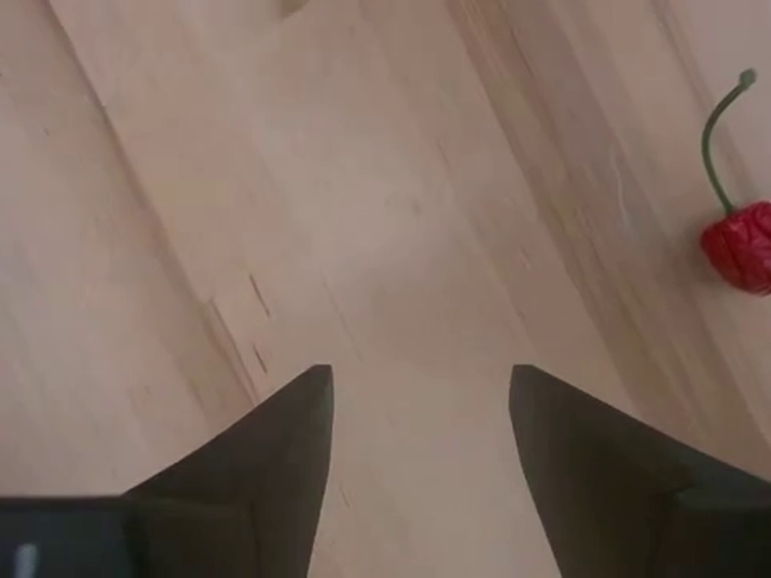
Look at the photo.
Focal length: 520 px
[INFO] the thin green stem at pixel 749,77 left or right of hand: Right
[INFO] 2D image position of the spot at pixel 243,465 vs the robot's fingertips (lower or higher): Lower
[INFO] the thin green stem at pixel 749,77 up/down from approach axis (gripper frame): Up: 62 mm
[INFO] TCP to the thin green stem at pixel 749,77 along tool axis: 52 mm
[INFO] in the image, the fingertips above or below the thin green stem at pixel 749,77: Below
